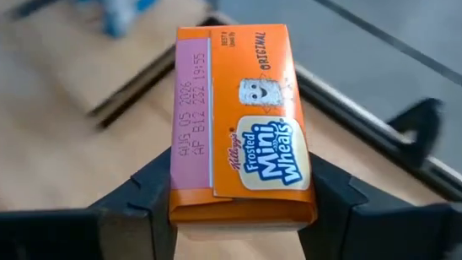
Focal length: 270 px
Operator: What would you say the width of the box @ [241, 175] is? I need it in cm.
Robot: 4.1
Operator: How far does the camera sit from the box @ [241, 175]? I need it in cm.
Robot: 7.7
